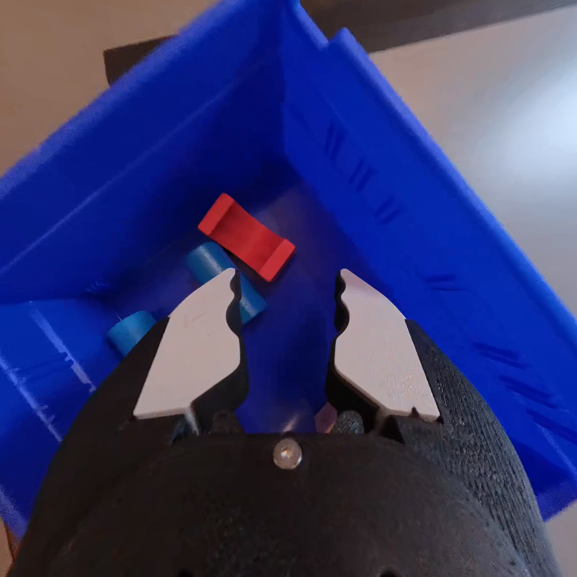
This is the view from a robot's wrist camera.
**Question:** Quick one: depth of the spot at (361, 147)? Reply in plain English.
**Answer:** The z-distance from the camera to the spot at (361, 147) is 112 millimetres.

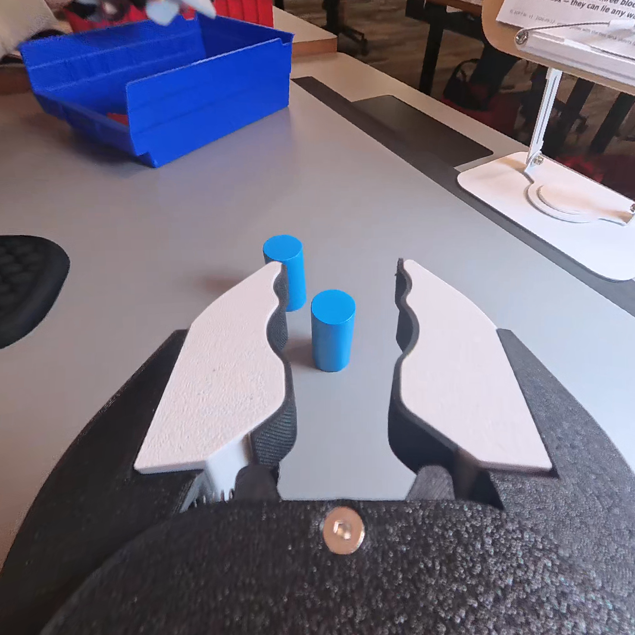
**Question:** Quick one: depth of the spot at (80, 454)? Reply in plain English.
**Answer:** The z-distance from the camera to the spot at (80, 454) is 70 millimetres.

